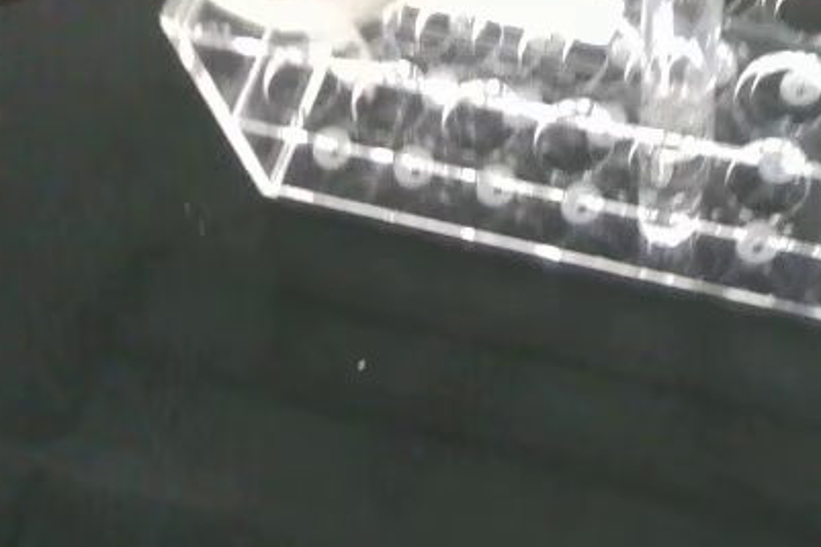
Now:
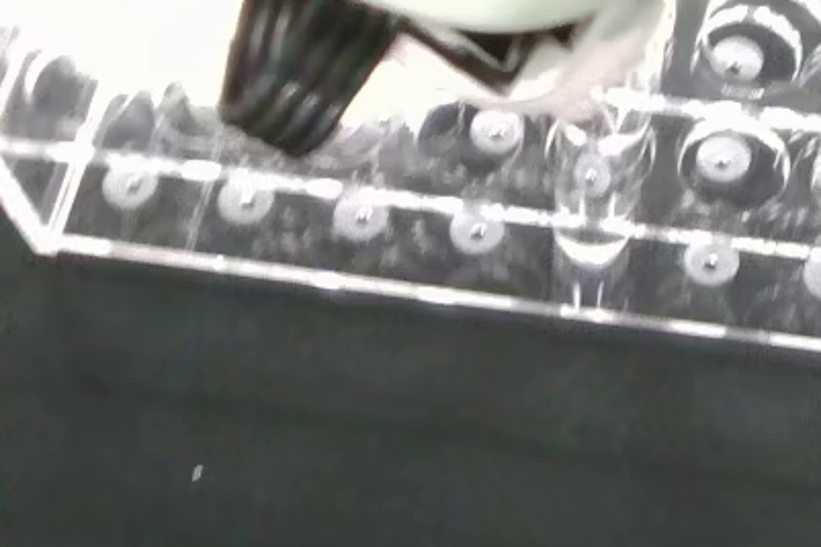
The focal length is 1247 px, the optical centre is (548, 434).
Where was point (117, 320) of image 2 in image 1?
[314, 251]
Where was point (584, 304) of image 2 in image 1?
[659, 269]
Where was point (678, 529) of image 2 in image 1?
[704, 444]
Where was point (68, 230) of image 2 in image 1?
[284, 183]
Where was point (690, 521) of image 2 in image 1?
[714, 439]
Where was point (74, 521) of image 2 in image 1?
[273, 392]
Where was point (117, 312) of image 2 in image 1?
[315, 245]
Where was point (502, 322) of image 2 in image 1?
[593, 277]
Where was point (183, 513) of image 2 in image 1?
[348, 395]
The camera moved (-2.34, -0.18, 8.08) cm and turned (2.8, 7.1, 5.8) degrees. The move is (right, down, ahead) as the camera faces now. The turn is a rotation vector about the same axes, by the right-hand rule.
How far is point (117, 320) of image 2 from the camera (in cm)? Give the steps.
Same point in image 1: (314, 251)
Lens distortion: small
Without the rotation = (314, 251) rotated by (-2.8, -7.1, -5.8) degrees = (136, 341)
Parallax in y = 341 − 320 = 21 px
Pixels from centre = 341 − 434 = -93 px
Depth = (focal length × move down − pixels from centre × move ahead) ÷ parallax = (1247 × (-0.18) − (-93) × 8.08) ÷ 21 = (-224.46 − (-751.44)) ÷ 21 = 526.98 ÷ 21 = 25.1 cm
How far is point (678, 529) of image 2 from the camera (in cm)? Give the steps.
Same point in image 1: (704, 444)
Lens distortion: small
Without the rotation = (704, 444) rotated by (-2.8, -7.1, -5.8) degrees = (552, 497)
Parallax in x = 552 − 678 = -126 px
Pixels from centre = 552 − 548 = 4 px
Depth = (focal length × move right − pixels from centre × move ahead) ÷ parallax = (1247 × (-2.34) − 4 × 8.08) ÷ (-126) = (-2917.98 − 32.32) ÷ (-126) = -2950.3 ÷ (-126) = 23.4 cm
